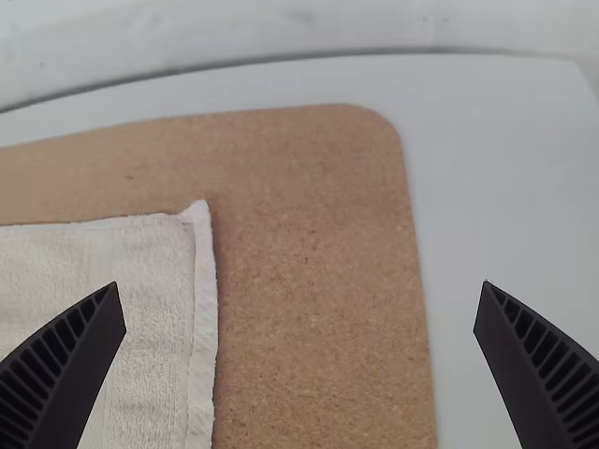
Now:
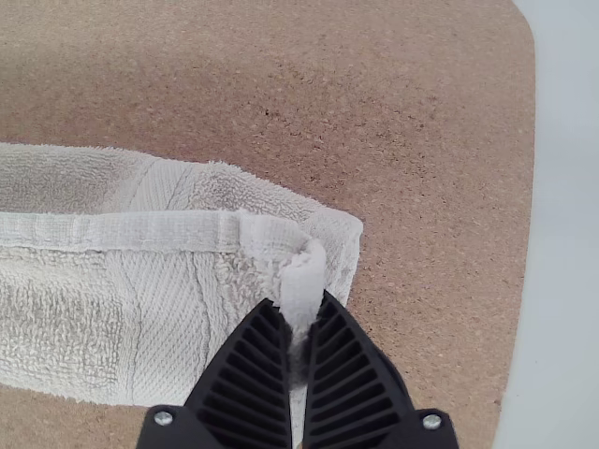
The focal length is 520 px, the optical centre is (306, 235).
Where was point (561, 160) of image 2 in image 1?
[447, 240]
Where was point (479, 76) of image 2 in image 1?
[354, 200]
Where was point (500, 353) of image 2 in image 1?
[421, 417]
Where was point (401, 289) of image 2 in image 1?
[319, 390]
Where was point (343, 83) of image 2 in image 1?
[243, 248]
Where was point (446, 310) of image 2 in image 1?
[361, 396]
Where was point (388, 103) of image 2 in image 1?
[281, 252]
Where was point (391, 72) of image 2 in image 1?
[279, 226]
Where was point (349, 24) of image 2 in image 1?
[240, 198]
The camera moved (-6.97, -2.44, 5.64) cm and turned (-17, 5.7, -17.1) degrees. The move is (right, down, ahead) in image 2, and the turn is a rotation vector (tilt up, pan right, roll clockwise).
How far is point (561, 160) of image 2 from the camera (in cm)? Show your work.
Same point in image 1: (447, 240)
Lens distortion: too large to triangulate
Estimated depth ≈ 23.3 cm
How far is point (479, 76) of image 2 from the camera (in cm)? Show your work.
Same point in image 1: (354, 200)
Lens distortion: too large to triangulate
Estimated depth ≈ 23.5 cm
